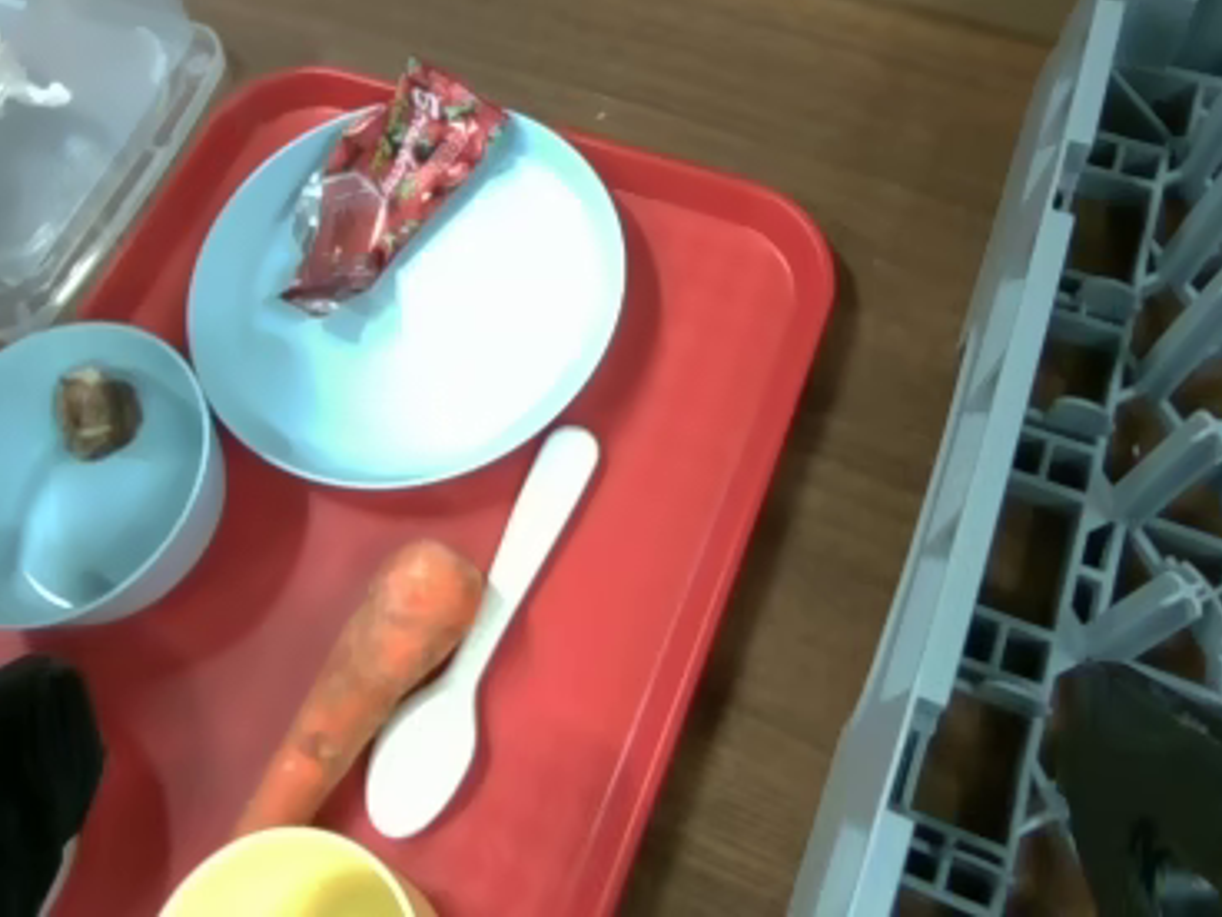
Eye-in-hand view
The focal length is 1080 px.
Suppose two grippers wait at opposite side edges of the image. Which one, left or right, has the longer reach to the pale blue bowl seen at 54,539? right
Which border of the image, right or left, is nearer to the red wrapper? left
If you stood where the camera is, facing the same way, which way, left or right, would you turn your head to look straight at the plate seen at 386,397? left
